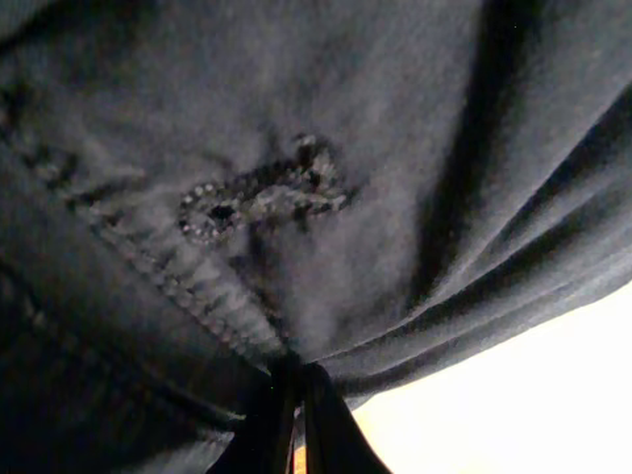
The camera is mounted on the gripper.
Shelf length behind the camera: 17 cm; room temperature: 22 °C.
Point [319, 167] closer than 4 cm to the lens? Answer: Nope.
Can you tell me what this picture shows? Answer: It is a close-up of dark, stitched fabric, with folds running across it and a bright white area at the lower right.
Distance from point [352, 216] to the cloth at [314, 171]? Answer: ~1.4 cm.
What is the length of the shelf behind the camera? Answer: 17 cm
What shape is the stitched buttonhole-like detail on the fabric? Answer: It is long and narrow, rounded at one end.
